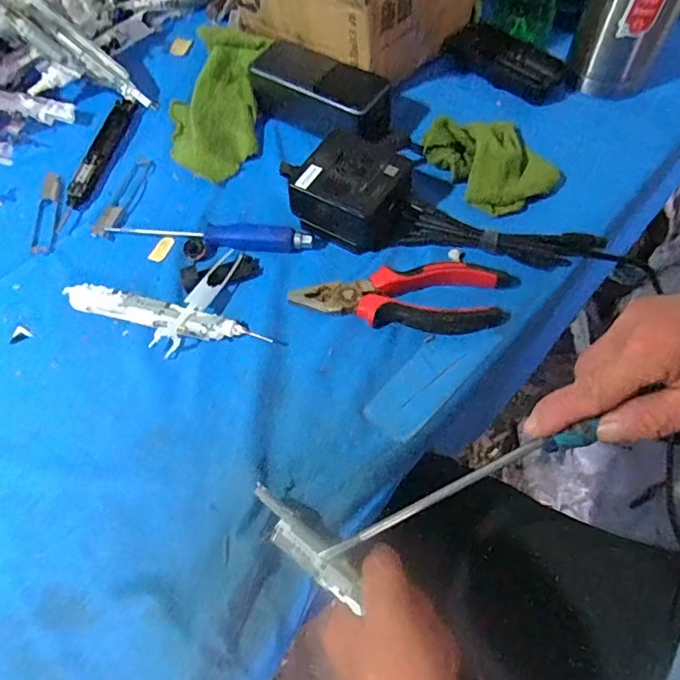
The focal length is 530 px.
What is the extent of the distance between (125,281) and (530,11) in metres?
0.485

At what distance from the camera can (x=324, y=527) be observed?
1.085ft

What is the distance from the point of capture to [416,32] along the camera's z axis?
19.60 inches

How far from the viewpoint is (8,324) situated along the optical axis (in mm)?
423

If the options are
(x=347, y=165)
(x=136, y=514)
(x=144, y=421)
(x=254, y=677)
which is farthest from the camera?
(x=347, y=165)

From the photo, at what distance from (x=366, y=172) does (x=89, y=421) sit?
28.1 centimetres

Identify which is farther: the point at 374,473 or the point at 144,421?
the point at 144,421

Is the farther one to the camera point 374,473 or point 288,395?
point 288,395

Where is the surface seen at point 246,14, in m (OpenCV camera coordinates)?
(-0.099, -0.343, 0.559)

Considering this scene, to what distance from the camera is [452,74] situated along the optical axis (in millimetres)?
532

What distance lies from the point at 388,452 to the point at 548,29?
0.485 metres

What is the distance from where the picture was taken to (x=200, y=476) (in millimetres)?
356

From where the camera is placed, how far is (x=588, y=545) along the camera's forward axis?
0.473 m

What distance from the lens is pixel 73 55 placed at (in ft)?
1.679

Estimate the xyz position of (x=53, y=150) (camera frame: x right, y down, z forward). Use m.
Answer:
(-0.281, -0.186, 0.520)

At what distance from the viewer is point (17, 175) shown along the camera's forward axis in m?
0.505

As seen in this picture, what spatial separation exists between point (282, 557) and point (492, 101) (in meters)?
0.454

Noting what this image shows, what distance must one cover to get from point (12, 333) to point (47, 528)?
160 millimetres

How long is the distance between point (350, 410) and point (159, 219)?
0.244 metres

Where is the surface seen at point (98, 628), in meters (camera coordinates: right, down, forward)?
(-0.143, 0.170, 0.313)

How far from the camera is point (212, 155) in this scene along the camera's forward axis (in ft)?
1.610

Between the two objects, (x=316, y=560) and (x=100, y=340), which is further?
(x=100, y=340)

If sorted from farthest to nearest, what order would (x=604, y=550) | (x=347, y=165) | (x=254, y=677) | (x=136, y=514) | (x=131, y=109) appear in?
(x=131, y=109) → (x=604, y=550) → (x=347, y=165) → (x=136, y=514) → (x=254, y=677)
